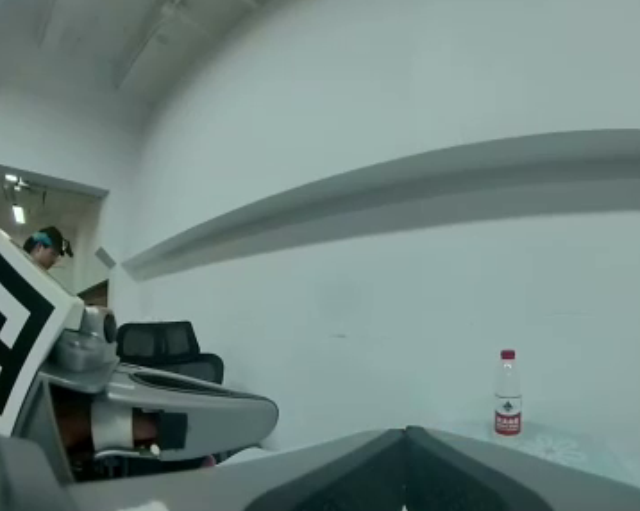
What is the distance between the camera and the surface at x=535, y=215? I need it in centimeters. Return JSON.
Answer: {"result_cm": 60.9}
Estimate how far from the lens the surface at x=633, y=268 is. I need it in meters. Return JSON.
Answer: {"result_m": 0.398}
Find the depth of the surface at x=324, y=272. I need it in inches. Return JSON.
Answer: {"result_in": 42.0}
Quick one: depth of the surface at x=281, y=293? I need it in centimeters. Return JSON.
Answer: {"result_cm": 120.3}
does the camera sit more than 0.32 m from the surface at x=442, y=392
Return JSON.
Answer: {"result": true}
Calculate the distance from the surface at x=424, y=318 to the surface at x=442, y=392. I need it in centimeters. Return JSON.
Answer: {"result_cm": 23.6}
